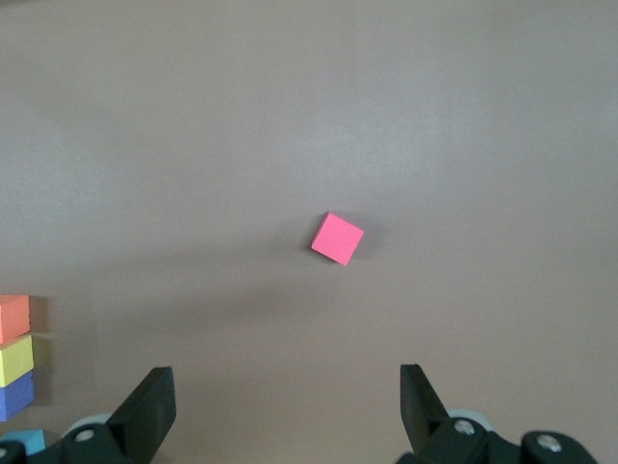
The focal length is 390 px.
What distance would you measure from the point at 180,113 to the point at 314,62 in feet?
0.755

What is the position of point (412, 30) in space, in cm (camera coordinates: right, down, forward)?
(16.4, -31.9, 60.2)

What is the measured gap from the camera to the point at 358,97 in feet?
2.014

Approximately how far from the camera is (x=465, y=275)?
64.4cm

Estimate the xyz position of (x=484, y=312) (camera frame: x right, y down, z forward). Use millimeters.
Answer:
(300, 138, 651)

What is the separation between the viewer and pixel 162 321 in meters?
0.656

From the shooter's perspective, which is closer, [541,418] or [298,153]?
[298,153]

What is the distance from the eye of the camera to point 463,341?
2.154 feet

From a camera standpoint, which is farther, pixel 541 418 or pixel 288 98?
pixel 541 418

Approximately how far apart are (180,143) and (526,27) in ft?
1.908

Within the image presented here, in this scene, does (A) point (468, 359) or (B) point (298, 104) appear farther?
(A) point (468, 359)

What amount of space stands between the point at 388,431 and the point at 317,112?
56.4 cm

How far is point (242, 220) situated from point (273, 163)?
106 mm

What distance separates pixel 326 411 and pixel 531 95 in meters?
0.631

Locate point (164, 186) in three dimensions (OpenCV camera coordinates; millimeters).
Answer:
(-237, -75, 631)

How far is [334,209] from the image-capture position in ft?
2.077

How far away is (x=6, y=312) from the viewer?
1.982 feet

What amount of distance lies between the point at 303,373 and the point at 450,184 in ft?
1.329

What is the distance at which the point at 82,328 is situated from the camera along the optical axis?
658mm

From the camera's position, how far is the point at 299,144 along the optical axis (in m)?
0.622

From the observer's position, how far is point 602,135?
61.6 cm
